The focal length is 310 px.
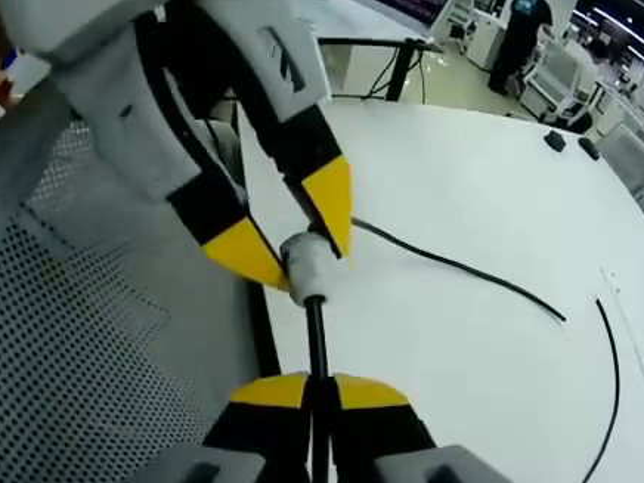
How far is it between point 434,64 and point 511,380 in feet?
11.513

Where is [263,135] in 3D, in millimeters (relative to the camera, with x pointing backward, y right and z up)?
(-107, -21, 39)

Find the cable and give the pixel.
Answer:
(318,340)

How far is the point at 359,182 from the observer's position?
0.399m

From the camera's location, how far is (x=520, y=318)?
312mm

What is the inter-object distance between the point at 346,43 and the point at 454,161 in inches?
10.04

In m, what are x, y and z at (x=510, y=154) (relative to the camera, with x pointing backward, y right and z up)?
(-0.533, 0.381, 0.176)

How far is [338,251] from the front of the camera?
0.445 ft

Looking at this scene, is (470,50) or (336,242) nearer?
(336,242)

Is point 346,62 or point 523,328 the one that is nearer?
point 523,328

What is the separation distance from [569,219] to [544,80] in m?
2.388

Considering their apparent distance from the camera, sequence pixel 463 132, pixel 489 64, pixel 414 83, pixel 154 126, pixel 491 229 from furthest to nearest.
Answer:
pixel 489 64 → pixel 414 83 → pixel 463 132 → pixel 491 229 → pixel 154 126

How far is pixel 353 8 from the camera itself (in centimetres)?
50.1

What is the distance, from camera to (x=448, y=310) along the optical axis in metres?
0.306

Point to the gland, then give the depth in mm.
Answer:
(307, 265), 119 mm

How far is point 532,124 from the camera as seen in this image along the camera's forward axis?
67.7 cm

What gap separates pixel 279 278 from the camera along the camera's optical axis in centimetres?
12.5

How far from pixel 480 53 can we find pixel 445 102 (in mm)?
1710

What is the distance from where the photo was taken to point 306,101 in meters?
0.100
